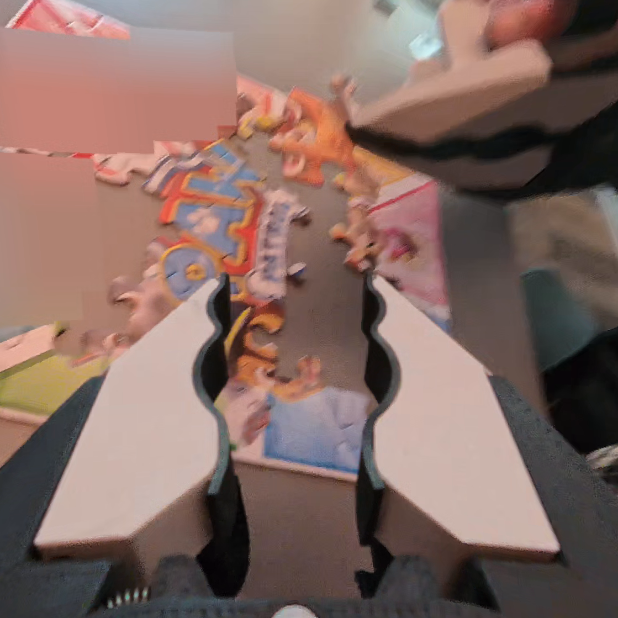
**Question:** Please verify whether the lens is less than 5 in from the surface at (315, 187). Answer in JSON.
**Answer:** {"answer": false}

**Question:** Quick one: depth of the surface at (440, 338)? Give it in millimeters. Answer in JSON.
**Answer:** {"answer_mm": 104}

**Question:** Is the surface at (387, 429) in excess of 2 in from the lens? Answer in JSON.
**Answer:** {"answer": true}

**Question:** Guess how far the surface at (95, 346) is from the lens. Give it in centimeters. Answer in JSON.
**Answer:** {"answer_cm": 17.0}

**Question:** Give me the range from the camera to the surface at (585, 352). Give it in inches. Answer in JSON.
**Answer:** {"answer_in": 18.6}

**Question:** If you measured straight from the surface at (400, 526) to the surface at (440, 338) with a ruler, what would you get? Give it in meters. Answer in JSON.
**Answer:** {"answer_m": 0.048}

